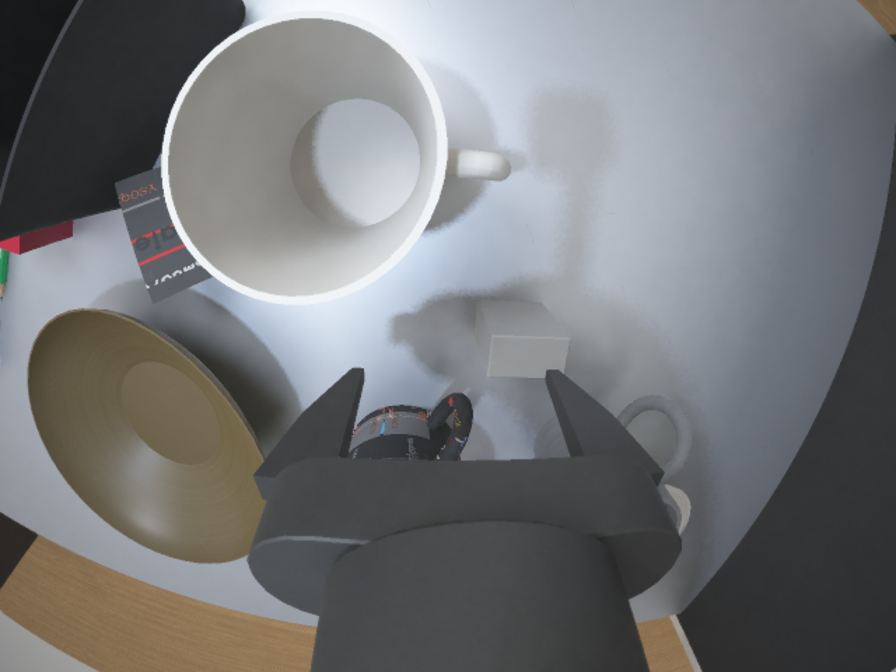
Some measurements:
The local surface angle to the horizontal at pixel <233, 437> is 35°.
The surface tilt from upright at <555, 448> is 4°.
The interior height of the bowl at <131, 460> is 56 millimeters.
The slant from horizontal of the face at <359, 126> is 0°.
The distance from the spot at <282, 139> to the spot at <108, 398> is 247 millimeters.
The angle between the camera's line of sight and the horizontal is 67°.
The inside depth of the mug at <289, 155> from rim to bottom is 115 millimeters.
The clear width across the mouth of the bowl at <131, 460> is 213 millimeters.
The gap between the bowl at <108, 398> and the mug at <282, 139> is 82 millimeters.
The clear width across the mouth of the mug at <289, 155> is 87 millimeters.
